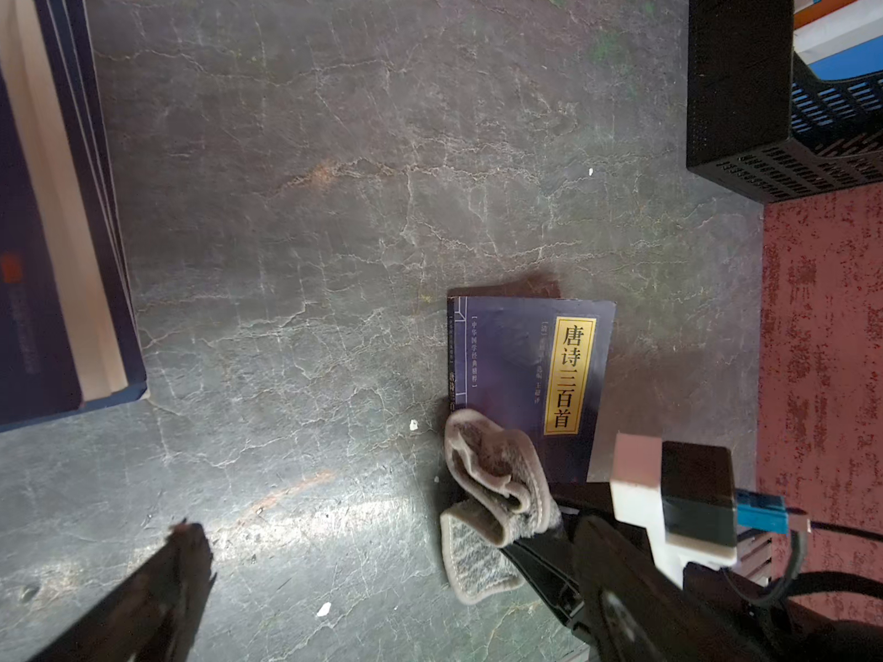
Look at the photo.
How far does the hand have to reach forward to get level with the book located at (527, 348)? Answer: approximately 193 mm
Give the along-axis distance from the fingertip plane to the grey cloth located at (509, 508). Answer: approximately 91 mm
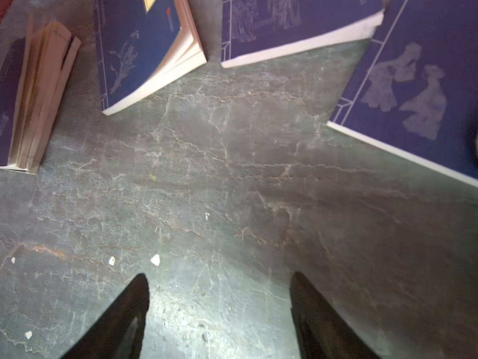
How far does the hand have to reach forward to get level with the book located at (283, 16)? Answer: approximately 167 mm
